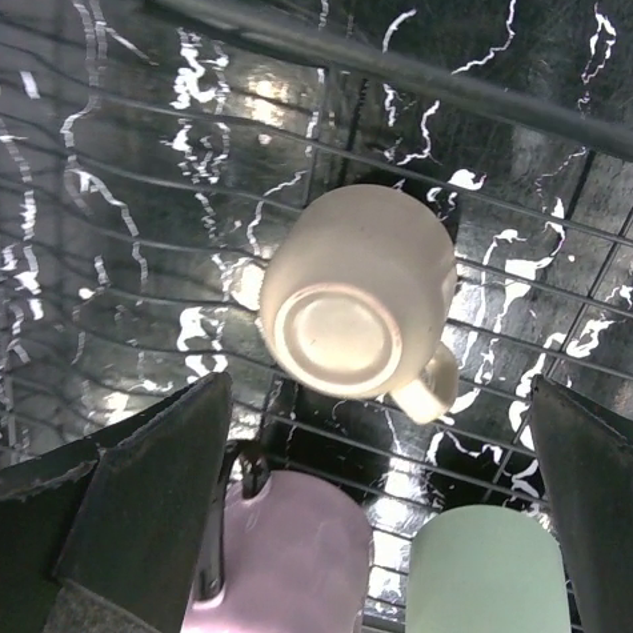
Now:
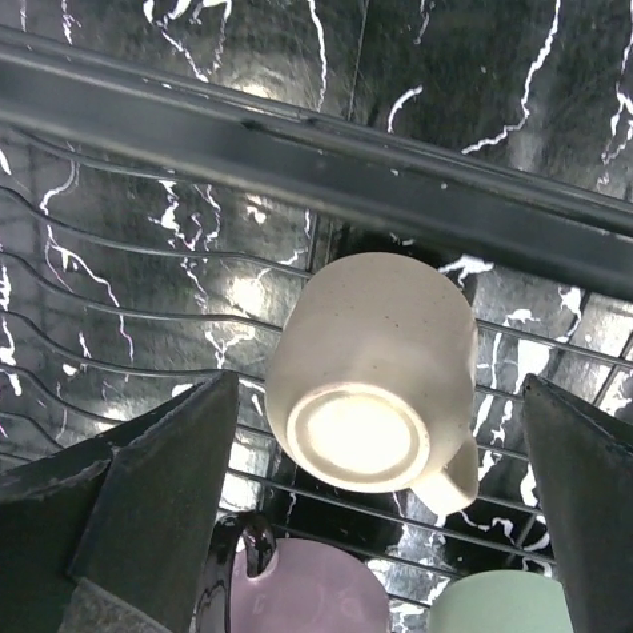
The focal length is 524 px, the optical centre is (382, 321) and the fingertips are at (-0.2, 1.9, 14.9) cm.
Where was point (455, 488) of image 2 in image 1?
[433, 397]
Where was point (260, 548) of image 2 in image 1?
[255, 472]
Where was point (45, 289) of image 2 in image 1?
[65, 214]
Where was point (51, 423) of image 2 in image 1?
[67, 347]
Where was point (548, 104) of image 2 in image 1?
[531, 25]
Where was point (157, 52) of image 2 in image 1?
out of view
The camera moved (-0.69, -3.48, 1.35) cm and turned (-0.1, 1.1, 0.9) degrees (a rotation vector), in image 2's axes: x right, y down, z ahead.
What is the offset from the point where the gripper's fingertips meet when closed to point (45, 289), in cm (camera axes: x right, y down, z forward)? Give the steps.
In image 1: (65, 214)
Lens distortion: small
Without the rotation = (65, 214) rotated by (0.1, -1.1, -0.9) degrees = (49, 217)
Parallax in y = 217 - 289 = -72 px
Pixels from centre = 217 - 321 = -104 px
Depth = (focal length × move down - pixels from centre × move ahead) / parallax = (524 × (-3.48) - (-104) × 1.35) / (-72) = (-1823.52 - (-140.4)) / (-72) = -1683.12 / (-72) = 23.4 cm
Right of the camera ≈ -15.3 cm
Down from the camera ≈ -1.4 cm
From the fingertips = (right, down, depth) - fingertips = (-15.3, -1.4, 23.4) - (-0.2, 1.9, 14.9) = (-15.1, -3.3, 8.5) cm
If I closed now, would that point be between the fingertips? no
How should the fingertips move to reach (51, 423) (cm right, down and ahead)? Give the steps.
In image 1: (67, 347)
Lens distortion: small
Without the rotation = (67, 347) rotated by (0.1, -1.1, -0.9) degrees = (54, 351)
Parallax in y = 351 - 423 = -72 px
Pixels from centre = 351 - 321 = 30 px
Depth = (focal length × move down - pixels from centre × move ahead) / parallax = (524 × (-3.48) - 30 × 1.35) / (-72) = (-1823.52 - 40.5) / (-72) = -1864.02 / (-72) = 25.9 cm
Right of the camera ≈ -16.6 cm
Down from the camera ≈ 5.1 cm
From the fingertips = (right, down, depth) - fingertips = (-16.6, 5.1, 25.9) - (-0.2, 1.9, 14.9) = (-16.4, 3.2, 11.0) cm
If I closed now, would that point be between the fingertips? no
